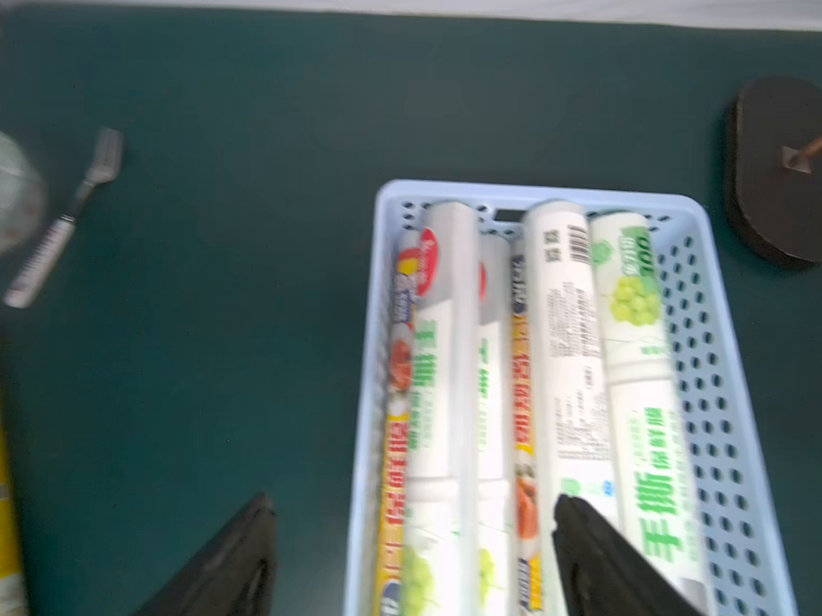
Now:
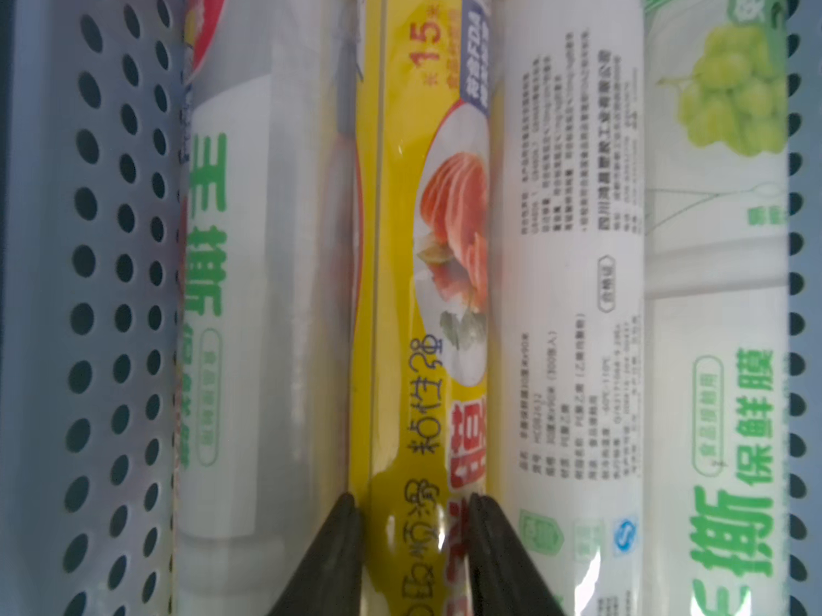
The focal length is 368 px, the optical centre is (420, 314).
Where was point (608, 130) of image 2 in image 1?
[583, 318]
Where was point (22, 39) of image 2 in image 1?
[373, 291]
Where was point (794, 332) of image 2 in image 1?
[705, 408]
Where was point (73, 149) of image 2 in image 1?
[378, 325]
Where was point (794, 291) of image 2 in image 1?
[701, 386]
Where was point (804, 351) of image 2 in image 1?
[710, 417]
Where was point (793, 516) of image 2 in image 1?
[725, 515]
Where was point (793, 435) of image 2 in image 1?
[715, 466]
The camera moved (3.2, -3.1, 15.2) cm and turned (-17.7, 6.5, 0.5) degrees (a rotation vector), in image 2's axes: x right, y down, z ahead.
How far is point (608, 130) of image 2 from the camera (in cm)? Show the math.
Same point in image 1: (583, 318)
Lens distortion: small, but non-square pixels can throw off triangulation
Depth by eye ≈ 9.2 cm
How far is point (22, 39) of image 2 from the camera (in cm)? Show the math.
Same point in image 1: (373, 291)
Lens distortion: small, but non-square pixels can throw off triangulation
Depth by eye ≈ 8.6 cm
